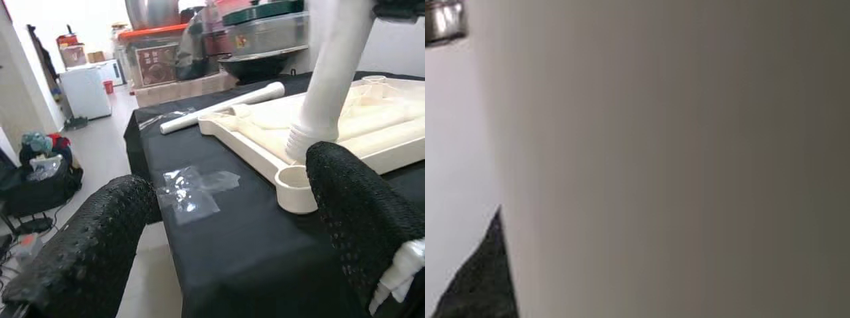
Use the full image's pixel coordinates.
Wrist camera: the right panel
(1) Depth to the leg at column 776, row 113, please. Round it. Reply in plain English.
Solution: The estimated depth of the leg at column 776, row 113 from the camera is 0.05 m.
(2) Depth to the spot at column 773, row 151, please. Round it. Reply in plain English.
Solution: The estimated depth of the spot at column 773, row 151 from the camera is 0.05 m.
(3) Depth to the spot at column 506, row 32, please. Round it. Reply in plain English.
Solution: The estimated depth of the spot at column 506, row 32 from the camera is 0.05 m.
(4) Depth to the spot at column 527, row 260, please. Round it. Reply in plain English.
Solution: The estimated depth of the spot at column 527, row 260 from the camera is 0.06 m.
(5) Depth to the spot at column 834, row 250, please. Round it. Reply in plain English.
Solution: The estimated depth of the spot at column 834, row 250 from the camera is 0.05 m.
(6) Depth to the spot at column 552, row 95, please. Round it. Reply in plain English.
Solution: The estimated depth of the spot at column 552, row 95 from the camera is 0.05 m.
